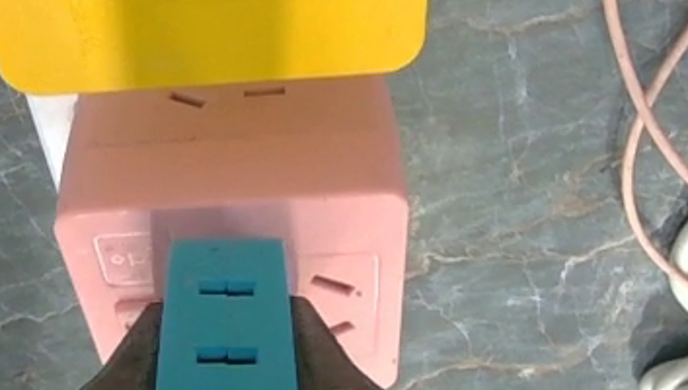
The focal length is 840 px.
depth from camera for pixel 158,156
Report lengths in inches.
about 5.6 in

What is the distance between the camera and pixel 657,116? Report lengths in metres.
about 0.248 m

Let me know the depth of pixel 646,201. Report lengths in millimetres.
about 272 mm

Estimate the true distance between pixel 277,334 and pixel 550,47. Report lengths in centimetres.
about 14.4 cm

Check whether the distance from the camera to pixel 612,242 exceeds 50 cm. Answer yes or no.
no

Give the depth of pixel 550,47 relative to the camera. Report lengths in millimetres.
about 228 mm

